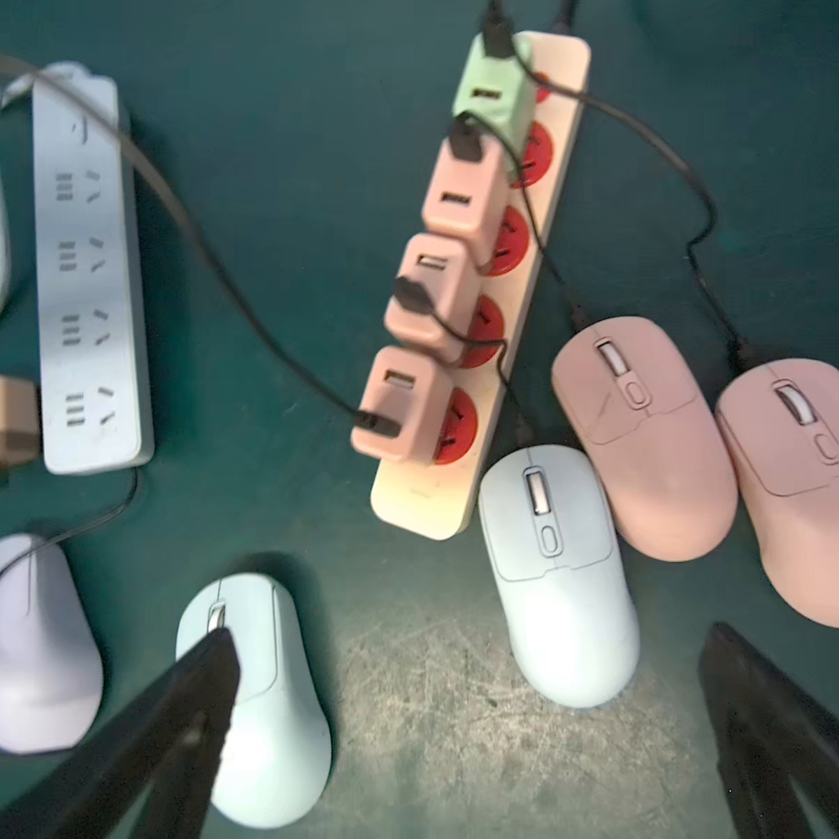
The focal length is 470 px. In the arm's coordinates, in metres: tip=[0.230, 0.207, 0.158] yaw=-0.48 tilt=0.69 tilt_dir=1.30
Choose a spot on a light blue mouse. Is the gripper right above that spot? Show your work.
Light blue mouse: pixel (252, 698)
Going straight down, the gripper lands at: (513, 579)
Offset right in the image ≈ -0.121 m
Offset up in the image ≈ -0.053 m
Image right, in the arm's axes = (cos(yaw), sin(yaw)) = (cos(-0.48), sin(-0.48)) = (0.887, -0.462)
Image up, in the arm's axes = (-sin(yaw), cos(yaw)) = (0.462, 0.887)
Move = offset right × image right + offset up × image up = -0.121 × (0.887, -0.462) + (-0.053) × (0.462, 0.887) = (-0.132, 0.009) m
New position = tip + move = (0.230, 0.207) + (-0.132, 0.009) = (0.098, 0.216) m
Length of the move = √((-0.132)² + 0.009²) = 0.132 m
Lined up (within 0.02 m)? 0.132 ≥ 0.02, so no
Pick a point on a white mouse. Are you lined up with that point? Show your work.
White mouse: pixel (555, 572)
Going straight down, the gripper lands at: (513, 579)
Offset right in the image ≈ 0.019 m
Offset up in the image ≈ 0.003 m
Image right, in the arm's axes = (cos(yaw), sin(yaw)) = (cos(-0.48), sin(-0.48)) = (0.887, -0.462)
Image up, in the arm's axes = (-sin(yaw), cos(yaw)) = (0.462, 0.887)
Move = offset right × image right + offset up × image up = 0.019 × (0.887, -0.462) + 0.003 × (0.462, 0.887) = (0.018, -0.006) m
New position = tip + move = (0.230, 0.207) + (0.018, -0.006) = (0.248, 0.201) m
Length of the move = √(0.018² + (-0.006)²) = 0.019 m
Lined up (within 0.02 m)? 0.019 < 0.02, so yes
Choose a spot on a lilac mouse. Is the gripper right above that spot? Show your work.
Lilac mouse: pixel (19, 647)
Going straight down, the gripper lands at: (513, 579)
Offset right in the image ≈ -0.251 m
Offset up in the image ≈ -0.039 m
Image right, in the arm's axes = (cos(yaw), sin(yaw)) = (cos(-0.48), sin(-0.48)) = (0.887, -0.462)
Image up, in the arm's axes = (-sin(yaw), cos(yaw)) = (0.462, 0.887)
Move = offset right × image right + offset up × image up = -0.251 × (0.887, -0.462) + (-0.039) × (0.462, 0.887) = (-0.241, 0.081) m
New position = tip + move = (0.230, 0.207) + (-0.241, 0.081) = (-0.011, 0.288) m
Length of the move = √((-0.241)² + 0.081²) = 0.254 m
Lined up (within 0.02 m)? 0.254 ≥ 0.02, so no
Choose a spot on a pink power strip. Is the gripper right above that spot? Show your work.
Pink power strip: pixel (420, 500)
Going straight down, the gripper lands at: (513, 579)
Offset right in the image ≈ -0.044 m
Offset up in the image ≈ 0.031 m
Image right, in the arm's axes = (cos(yaw), sin(yaw)) = (cos(-0.48), sin(-0.48)) = (0.887, -0.462)
Image up, in the arm's axes = (-sin(yaw), cos(yaw)) = (0.462, 0.887)
Move = offset right × image right + offset up × image up = -0.044 × (0.887, -0.462) + 0.031 × (0.462, 0.887) = (-0.025, 0.048) m
New position = tip + move = (0.230, 0.207) + (-0.025, 0.048) = (0.205, 0.255) m
Length of the move = √((-0.025)² + 0.048²) = 0.054 m
Lined up (within 0.02 m)? 0.054 ≥ 0.02, so no
